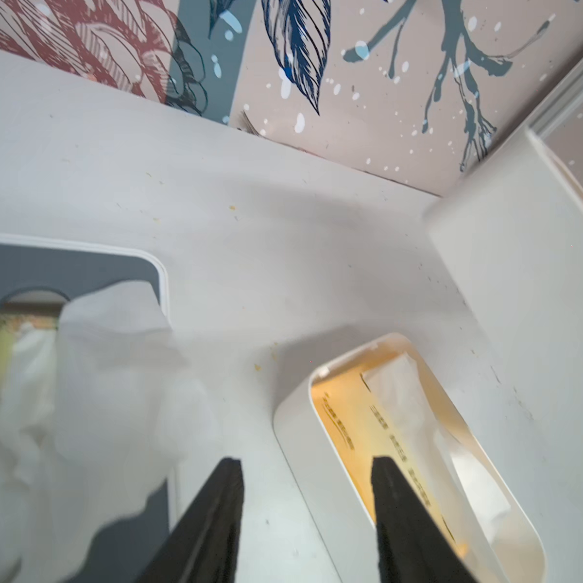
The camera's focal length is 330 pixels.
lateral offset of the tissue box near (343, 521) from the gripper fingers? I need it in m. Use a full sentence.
In the left-right direction, the tissue box near (343, 521) is displaced from the claw by 0.021 m to the right.
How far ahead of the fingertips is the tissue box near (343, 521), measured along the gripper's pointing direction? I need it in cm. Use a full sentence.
Projected onto the approach axis, the distance from the fingertips to the tissue box near (343, 521) comes to 5.7 cm.
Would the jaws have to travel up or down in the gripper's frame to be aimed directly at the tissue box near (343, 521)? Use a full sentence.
To aim directly at the tissue box near (343, 521), the end effector must shift, in its own frame, down.
